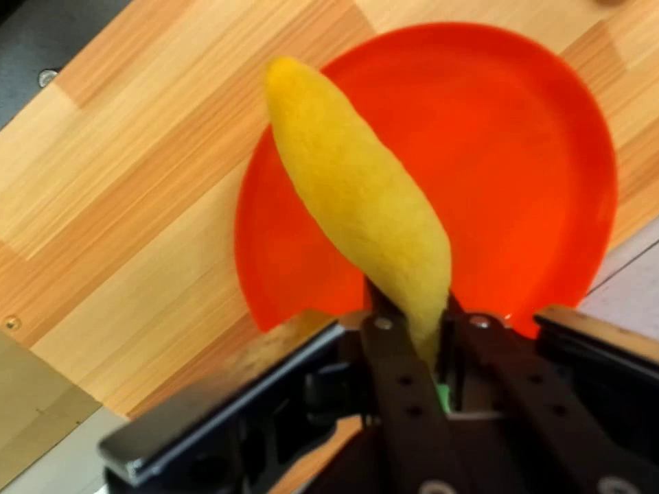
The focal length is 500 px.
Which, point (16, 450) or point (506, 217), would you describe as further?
point (16, 450)

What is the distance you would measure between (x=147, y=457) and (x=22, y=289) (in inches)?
7.87

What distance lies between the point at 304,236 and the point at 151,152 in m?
0.080

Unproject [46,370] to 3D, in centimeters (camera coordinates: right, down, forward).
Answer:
(-20.7, 9.0, 36.5)

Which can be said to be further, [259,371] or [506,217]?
[506,217]

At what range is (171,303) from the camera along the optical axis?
25.7 cm

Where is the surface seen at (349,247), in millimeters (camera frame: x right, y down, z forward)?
(6, 0, 151)

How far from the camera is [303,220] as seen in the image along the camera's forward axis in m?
0.243

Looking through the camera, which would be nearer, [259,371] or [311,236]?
[259,371]

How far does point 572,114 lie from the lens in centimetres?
24.0

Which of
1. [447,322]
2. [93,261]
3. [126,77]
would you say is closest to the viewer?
[447,322]

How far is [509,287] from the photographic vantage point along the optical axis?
0.276 m

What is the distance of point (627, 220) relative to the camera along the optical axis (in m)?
0.276

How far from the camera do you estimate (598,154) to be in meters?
0.245

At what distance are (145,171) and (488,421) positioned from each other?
7.50 inches

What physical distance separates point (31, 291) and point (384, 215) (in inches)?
7.56

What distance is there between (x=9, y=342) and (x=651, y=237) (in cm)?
41.0

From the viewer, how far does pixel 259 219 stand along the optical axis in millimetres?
239

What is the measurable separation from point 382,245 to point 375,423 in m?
0.060

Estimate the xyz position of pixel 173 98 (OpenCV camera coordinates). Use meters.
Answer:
(-0.069, -0.066, 0.222)

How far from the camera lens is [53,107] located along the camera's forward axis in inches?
8.55

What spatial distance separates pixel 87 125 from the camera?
0.221m

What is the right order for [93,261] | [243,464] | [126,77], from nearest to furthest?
1. [243,464]
2. [126,77]
3. [93,261]
